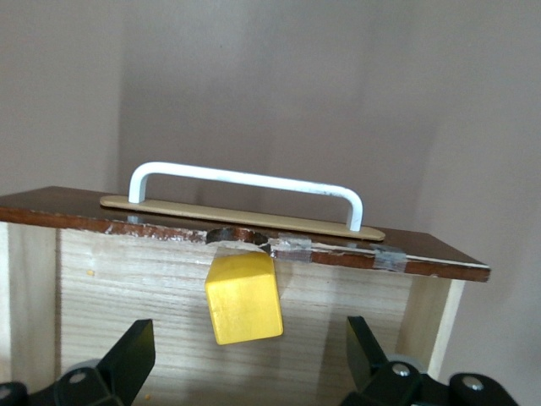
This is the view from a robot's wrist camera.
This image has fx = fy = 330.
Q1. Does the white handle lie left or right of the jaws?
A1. left

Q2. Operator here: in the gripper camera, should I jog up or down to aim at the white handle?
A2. up

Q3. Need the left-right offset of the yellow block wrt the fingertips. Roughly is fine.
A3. left 10 millimetres

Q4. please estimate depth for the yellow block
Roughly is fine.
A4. approximately 223 millimetres

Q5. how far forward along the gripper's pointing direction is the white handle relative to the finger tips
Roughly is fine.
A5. approximately 68 millimetres

